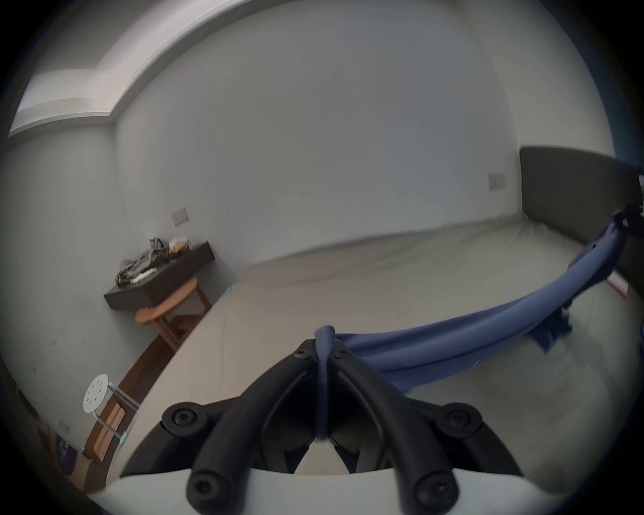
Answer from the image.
So which is further, the point at (437, 258) or the point at (177, 361)?
Answer:
The point at (437, 258), it's more distant.
What is the depth value of the point at (435, 302)?
Answer:
507mm.
depth of the point at (170, 300)
Answer:
Depth: 760mm.
Would you say the point at (276, 277) lies more than 490mm from where the camera is?
Answer:
yes
If you measured straight from the point at (276, 277) to the point at (195, 217) with a ruler, what would you get?
Answer:
Somewhere around 787mm.
I'm trying to figure out if the point at (324, 302) or the point at (195, 217) is closer to the camera. Which?
Answer:
The point at (324, 302).
